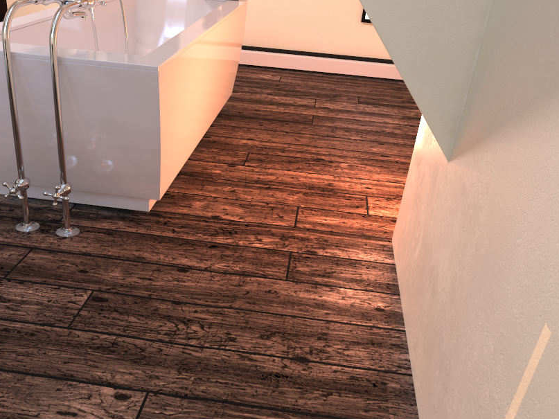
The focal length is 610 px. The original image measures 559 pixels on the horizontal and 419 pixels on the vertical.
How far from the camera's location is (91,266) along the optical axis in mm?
2077

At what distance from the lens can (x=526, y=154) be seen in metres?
1.08

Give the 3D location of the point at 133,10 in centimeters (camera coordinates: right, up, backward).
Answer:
(-91, 124, -381)

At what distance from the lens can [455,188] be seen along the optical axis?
5.08 ft

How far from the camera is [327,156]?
330 centimetres

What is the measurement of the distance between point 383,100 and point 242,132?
1.43 m

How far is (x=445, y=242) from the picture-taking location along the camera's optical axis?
157cm

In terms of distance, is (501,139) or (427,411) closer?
(501,139)

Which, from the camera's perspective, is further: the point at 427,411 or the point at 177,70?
the point at 177,70

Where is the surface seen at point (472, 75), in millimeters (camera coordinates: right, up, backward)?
(478, 332, -1556)

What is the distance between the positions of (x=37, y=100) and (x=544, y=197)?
5.62ft

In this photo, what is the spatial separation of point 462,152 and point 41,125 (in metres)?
1.45

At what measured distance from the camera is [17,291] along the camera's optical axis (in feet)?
6.24

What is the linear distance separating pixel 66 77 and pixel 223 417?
123 cm

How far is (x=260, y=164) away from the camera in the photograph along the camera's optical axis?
311 centimetres

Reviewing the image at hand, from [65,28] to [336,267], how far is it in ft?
5.73

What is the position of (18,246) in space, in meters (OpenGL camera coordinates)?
(-0.93, -0.13, -2.15)

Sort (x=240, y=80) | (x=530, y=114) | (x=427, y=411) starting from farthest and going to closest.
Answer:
(x=240, y=80) → (x=427, y=411) → (x=530, y=114)

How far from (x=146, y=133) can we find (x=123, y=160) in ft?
0.56

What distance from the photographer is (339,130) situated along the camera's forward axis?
3.76 m

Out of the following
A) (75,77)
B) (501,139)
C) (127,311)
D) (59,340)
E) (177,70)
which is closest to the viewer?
(501,139)

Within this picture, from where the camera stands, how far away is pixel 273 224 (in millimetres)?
2495
